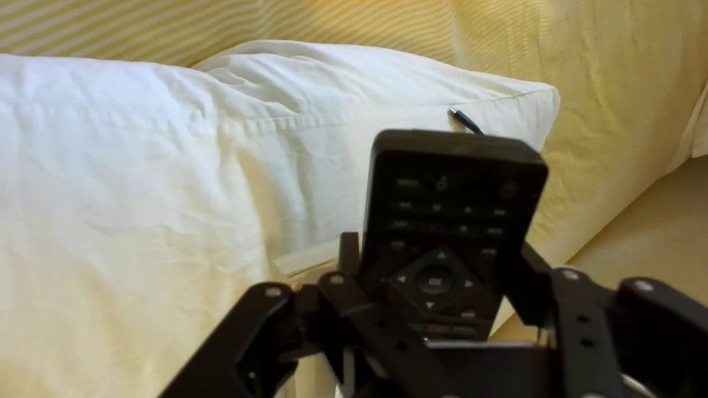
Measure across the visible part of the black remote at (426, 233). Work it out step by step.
Physical size: about 5.4 cm
Endpoints: (364, 226), (522, 244)
Apparent size = sqrt((522 - 364)^2 + (244 - 226)^2) = 159 px
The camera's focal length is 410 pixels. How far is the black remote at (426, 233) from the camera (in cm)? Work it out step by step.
Distance = focal length * physical size / apparent size = 410 * 5.4 / 159 = 13.9 cm
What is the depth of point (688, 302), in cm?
10.8
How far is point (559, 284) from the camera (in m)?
0.118
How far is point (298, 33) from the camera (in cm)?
38.2
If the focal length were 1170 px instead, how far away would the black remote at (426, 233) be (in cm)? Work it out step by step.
Distance = focal length * physical size / apparent size = 1170 * 5.4 / 159 = 39.7 cm
